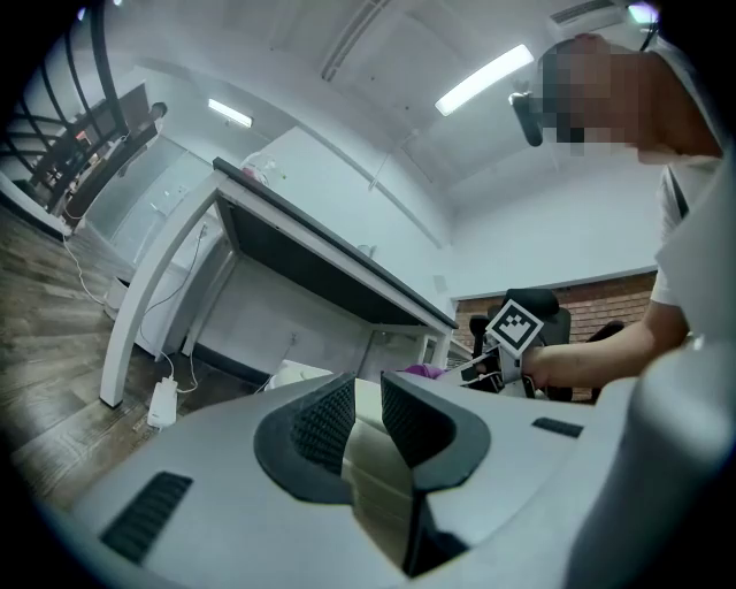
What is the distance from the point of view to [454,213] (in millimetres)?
2665

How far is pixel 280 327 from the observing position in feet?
3.559

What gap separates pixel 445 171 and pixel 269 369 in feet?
10.533

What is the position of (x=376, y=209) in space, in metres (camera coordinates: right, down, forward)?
(0.077, -0.843, 1.741)

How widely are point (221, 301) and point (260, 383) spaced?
1.910 feet

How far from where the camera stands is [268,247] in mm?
757

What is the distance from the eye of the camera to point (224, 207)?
489mm

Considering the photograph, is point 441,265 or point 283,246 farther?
point 441,265

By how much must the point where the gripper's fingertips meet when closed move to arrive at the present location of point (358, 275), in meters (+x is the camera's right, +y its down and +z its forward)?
(-0.045, -0.102, 0.475)

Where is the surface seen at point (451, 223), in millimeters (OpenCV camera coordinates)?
(1318, -1062, 2551)

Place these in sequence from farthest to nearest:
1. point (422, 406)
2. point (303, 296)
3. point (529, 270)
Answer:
point (529, 270) > point (303, 296) > point (422, 406)

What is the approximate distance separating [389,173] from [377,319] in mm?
1786

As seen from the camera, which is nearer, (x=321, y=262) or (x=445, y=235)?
(x=321, y=262)

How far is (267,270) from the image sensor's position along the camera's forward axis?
3.504 feet

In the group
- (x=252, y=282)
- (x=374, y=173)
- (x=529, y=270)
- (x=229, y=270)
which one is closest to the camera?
(x=229, y=270)

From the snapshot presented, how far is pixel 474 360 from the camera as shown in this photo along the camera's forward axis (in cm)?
23.5

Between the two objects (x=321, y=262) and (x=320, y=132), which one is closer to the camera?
(x=321, y=262)

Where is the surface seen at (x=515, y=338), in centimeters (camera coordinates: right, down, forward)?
(21.1, 7.1, 20.3)

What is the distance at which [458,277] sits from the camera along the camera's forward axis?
209.3 centimetres

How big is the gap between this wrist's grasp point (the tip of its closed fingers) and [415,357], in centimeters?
99.6

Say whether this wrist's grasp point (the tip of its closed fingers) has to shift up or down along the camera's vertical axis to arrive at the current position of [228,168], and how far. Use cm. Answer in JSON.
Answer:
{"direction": "up", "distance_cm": 40.0}

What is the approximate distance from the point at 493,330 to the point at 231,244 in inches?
43.43

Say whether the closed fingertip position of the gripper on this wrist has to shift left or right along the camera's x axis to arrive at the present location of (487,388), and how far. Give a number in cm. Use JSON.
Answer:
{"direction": "right", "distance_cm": 18.8}

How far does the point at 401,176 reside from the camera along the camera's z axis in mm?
2027

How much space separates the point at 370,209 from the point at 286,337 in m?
1.418

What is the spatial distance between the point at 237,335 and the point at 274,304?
1.026ft

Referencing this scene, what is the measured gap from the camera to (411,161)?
219.9cm
